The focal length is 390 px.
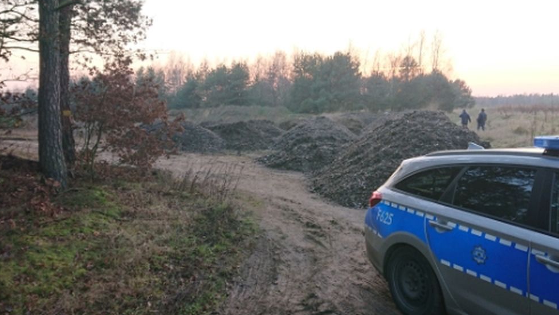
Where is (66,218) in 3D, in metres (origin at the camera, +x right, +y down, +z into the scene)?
(-3.25, 0.93, 6.08)

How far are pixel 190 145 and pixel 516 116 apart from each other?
94.1 ft

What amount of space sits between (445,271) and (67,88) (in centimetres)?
863

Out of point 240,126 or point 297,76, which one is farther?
point 297,76

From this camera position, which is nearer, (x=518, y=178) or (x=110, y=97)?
(x=518, y=178)

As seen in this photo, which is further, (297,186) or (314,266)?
(297,186)

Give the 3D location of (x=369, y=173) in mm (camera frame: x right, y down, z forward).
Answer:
(2685, 482, 11679)

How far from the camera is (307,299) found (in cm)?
467

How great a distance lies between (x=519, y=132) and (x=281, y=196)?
17850mm

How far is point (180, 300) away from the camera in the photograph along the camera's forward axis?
4.46 meters

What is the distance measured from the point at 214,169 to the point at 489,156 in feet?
44.4

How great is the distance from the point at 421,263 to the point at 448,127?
33.5ft

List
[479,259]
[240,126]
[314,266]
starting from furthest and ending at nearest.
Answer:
[240,126]
[314,266]
[479,259]

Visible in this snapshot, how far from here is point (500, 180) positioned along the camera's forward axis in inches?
134

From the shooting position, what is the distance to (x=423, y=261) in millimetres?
3863

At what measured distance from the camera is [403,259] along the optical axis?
4.14m

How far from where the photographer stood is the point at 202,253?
5.80 m

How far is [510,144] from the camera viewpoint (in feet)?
62.0

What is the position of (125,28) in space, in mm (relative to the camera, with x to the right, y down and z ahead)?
(-3270, -2737, 8340)

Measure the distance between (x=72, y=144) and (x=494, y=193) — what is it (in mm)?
8661

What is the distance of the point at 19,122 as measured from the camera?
22.2 ft

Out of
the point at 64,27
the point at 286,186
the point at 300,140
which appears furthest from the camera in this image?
the point at 300,140

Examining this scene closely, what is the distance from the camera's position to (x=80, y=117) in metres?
8.83
